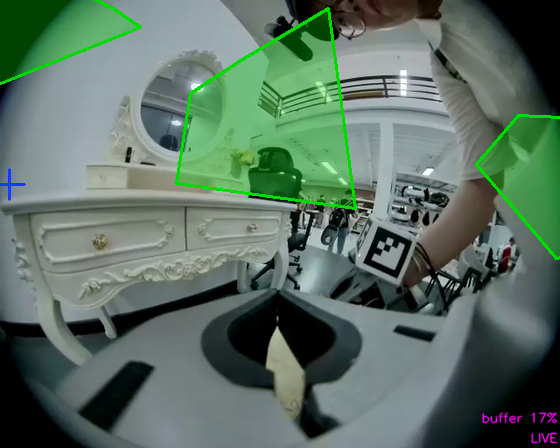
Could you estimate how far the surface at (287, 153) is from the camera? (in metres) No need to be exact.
0.9m
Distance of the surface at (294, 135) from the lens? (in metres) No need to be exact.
2.8m
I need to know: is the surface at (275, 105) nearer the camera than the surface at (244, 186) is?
no
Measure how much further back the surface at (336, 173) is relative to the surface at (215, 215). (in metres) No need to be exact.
4.2m
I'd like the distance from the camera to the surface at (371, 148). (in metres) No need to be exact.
2.8m
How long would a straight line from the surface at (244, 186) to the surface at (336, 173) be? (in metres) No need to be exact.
4.7m
